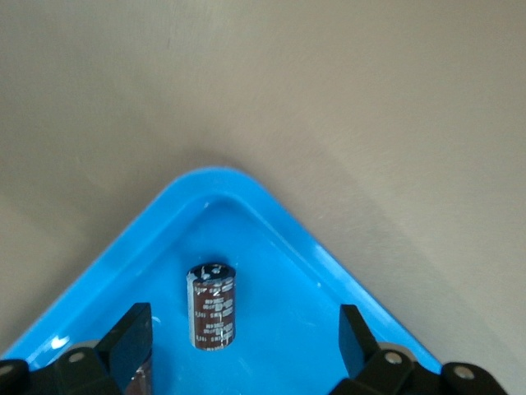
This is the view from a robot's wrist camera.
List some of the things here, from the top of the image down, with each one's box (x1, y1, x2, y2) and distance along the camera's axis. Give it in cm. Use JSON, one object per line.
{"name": "blue plastic tray", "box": [4, 169, 441, 395], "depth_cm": 21.3}
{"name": "brown cylindrical capacitor", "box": [187, 263, 236, 351], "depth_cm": 17.7}

